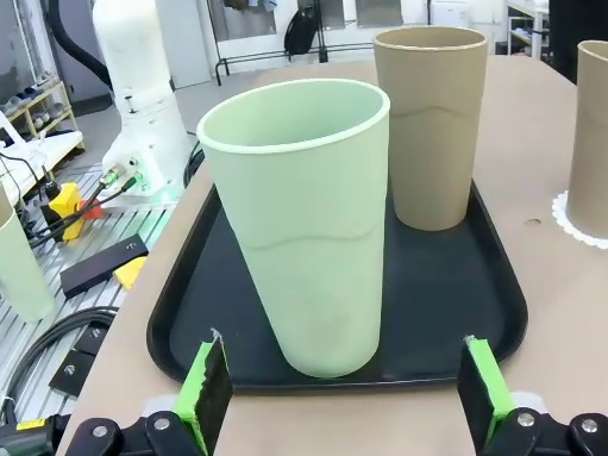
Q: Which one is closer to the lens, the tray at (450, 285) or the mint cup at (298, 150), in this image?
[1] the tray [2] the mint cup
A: 2
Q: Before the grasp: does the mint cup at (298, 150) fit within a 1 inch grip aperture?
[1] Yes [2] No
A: 2
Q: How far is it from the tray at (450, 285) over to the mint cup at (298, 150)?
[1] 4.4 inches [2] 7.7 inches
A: 2
